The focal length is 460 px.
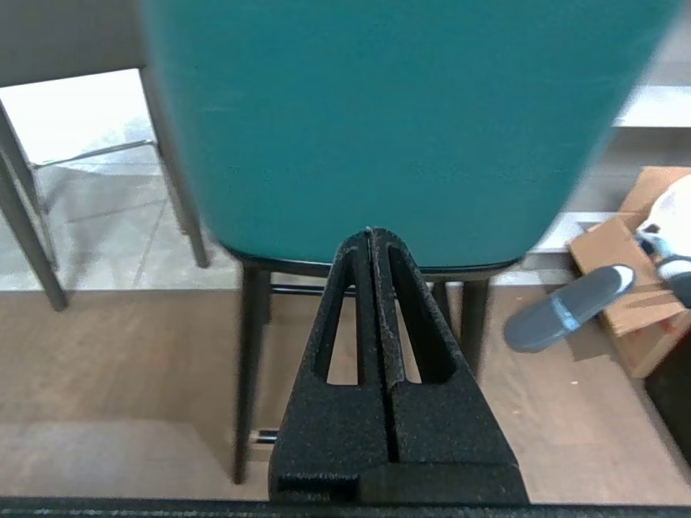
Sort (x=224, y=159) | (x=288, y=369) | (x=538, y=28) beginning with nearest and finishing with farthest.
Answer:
(x=538, y=28), (x=224, y=159), (x=288, y=369)

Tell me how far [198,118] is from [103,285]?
38.89 inches

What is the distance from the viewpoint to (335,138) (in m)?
0.329

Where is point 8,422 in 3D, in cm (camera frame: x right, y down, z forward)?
(-66.2, 32.1, 88.0)

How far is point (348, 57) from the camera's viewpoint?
0.281 m

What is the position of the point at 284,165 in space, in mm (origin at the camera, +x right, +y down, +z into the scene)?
(-46, -71, 349)

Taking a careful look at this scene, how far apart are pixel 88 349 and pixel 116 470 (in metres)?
0.304

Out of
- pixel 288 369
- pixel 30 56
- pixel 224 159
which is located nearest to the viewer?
pixel 224 159

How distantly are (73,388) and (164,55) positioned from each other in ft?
2.910

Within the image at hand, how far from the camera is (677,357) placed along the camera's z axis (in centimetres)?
92.2

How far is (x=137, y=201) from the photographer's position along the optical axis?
4.655 feet

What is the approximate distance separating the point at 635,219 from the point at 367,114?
1063 mm

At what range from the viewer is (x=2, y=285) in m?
1.131

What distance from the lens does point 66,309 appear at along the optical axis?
3.583 ft

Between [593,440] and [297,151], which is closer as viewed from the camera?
[297,151]

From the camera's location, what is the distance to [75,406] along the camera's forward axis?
35.99 inches

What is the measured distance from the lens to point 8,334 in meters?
1.029

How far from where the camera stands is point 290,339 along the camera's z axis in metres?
1.067

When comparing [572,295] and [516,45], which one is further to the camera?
[572,295]

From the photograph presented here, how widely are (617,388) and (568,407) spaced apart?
132 millimetres

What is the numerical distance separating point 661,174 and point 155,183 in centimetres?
140.3

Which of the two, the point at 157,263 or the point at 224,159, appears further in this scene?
the point at 157,263

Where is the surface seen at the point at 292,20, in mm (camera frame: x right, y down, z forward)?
(-30, -136, 263)
